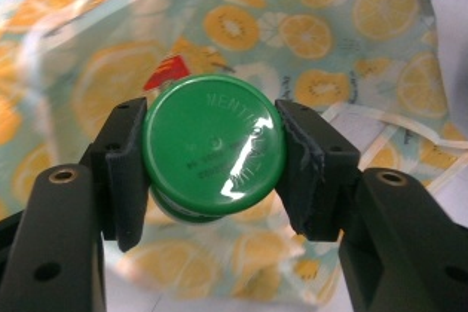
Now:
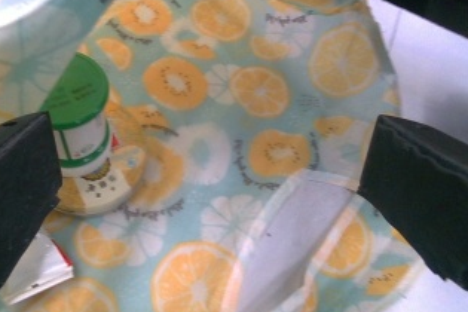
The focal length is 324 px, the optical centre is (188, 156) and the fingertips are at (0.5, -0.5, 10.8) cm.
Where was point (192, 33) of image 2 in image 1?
out of view
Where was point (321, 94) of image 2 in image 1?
[362, 38]
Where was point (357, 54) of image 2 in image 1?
out of view
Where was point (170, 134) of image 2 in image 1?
[227, 71]
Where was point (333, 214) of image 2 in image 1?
[367, 141]
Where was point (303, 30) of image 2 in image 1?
out of view
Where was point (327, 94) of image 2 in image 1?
[368, 37]
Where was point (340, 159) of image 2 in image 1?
[377, 95]
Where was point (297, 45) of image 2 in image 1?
out of view
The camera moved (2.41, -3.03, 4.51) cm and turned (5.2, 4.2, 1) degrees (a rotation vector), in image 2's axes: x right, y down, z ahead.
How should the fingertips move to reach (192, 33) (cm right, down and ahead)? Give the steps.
Same point in image 1: out of view, so can't triangulate
Depth by eye ≈ 26.9 cm
Right of the camera = (x - centre x) * depth / focal length = (192 - 188) * 26.9 / 324 = 0.3 cm
Down from the camera = (y - centre y) * depth / focal length = (33 - 156) * 26.9 / 324 = -10.2 cm
From the fingertips = (right, down, depth) - fingertips = (0.3, -10.2, 26.9) - (0.5, -0.5, 10.8) = (-0.2, -9.7, 16.1) cm
Would the fingertips close on that exact spot? no
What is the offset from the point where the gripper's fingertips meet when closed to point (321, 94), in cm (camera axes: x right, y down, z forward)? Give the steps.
Same point in image 1: (362, 38)
Lens distortion: small
Corrected for the turn = (362, 38) rotated by (-5.2, -4.2, -1) degrees = (327, 71)
Parallax in y = 71 - 94 = -23 px
Pixels from centre = 71 - 156 = -85 px
Depth = (focal length * move down - pixels from centre * move ahead) / parallax = (324 * (-3.03) - (-85) * 4.51) / (-23) = (-981.72 - (-383.35)) / (-23) = -598.37 / (-23) = 26.0 cm
Right of the camera = (x - centre x) * depth / focal length = (321 - 188) * 26.0 / 324 = 10.7 cm
Down from the camera = (y - centre y) * depth / focal length = (94 - 156) * 26.0 / 324 = -5.0 cm
From the fingertips = (right, down, depth) - fingertips = (10.7, -5.0, 26.0) - (0.5, -0.5, 10.8) = (10.2, -4.5, 15.2) cm
Would the fingertips close on that exact spot? no
